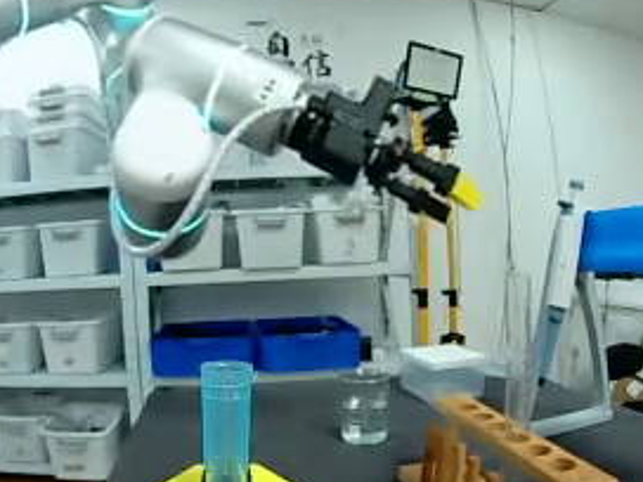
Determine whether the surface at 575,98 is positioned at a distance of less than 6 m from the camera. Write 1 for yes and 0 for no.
1

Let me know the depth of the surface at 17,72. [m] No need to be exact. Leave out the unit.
2.3

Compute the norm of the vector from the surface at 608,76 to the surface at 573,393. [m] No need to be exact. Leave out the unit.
3.3

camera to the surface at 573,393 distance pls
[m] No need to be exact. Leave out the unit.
0.7

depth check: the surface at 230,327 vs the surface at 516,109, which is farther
surface at 516,109

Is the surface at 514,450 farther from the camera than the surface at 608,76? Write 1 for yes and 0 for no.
0

